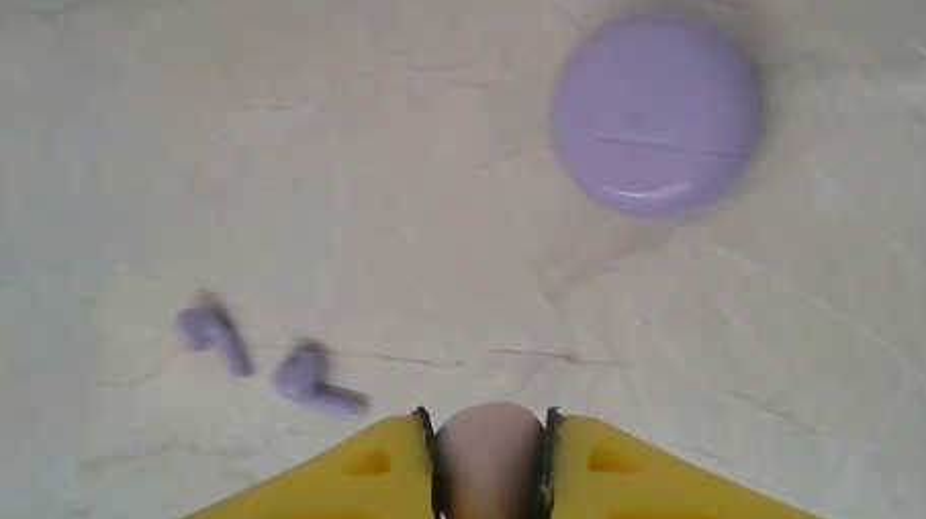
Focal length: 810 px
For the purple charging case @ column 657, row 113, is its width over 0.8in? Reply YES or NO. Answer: YES
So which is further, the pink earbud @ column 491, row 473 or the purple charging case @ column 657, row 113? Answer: the purple charging case
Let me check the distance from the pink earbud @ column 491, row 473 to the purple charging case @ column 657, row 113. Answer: Somewhere around 4.6in.
